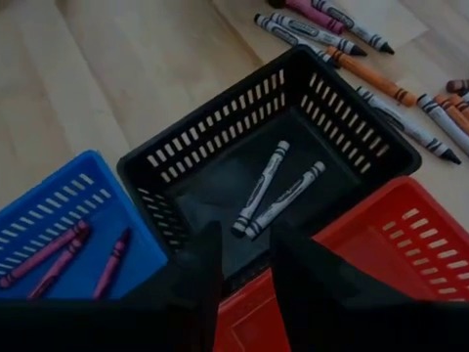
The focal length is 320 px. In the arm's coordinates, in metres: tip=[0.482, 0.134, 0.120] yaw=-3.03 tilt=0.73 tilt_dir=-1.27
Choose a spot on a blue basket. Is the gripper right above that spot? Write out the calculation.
Blue basket: at (92, 186)
Where the gripper would land: (260, 262)
Error right in the picture ≈ -0.118 m
Error up in the picture ≈ 0.052 m
Picture right, in the arm's axes = (cos(yaw), sin(yaw)) = (cos(-3.03), sin(-3.03)) = (-0.994, -0.111)
Picture up, in the arm's axes = (-sin(yaw), cos(yaw)) = (0.111, -0.994)
Move = error right × picture right + error up × picture up = -0.118 × (-0.994, -0.111) + 0.052 × (0.111, -0.994) = (0.123, -0.039) m
New position = tip + move = (0.482, 0.134) + (0.123, -0.039) = (0.605, 0.095) m
Distance to move = √(0.123² + (-0.039)²) = 0.129 m
Lined up (within 0.02 m)? 0.129 ≥ 0.02, so no
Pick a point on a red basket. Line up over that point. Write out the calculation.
Red basket: at (448, 243)
Where the gripper would land: (260, 262)
Error right in the picture ≈ 0.103 m
Error up in the picture ≈ 0.006 m
Picture right, in the arm's axes = (cos(yaw), sin(yaw)) = (cos(-3.03), sin(-3.03)) = (-0.994, -0.111)
Picture up, in the arm's axes = (-sin(yaw), cos(yaw)) = (0.111, -0.994)
Move = error right × picture right + error up × picture up = 0.103 × (-0.994, -0.111) + 0.006 × (0.111, -0.994) = (-0.102, -0.017) m
New position = tip + move = (0.482, 0.134) + (-0.102, -0.017) = (0.380, 0.117) m
Distance to move = √((-0.102)² + (-0.017)²) = 0.103 m
Lined up before moving (within 0.02 m)? 0.103 ≥ 0.02, so no
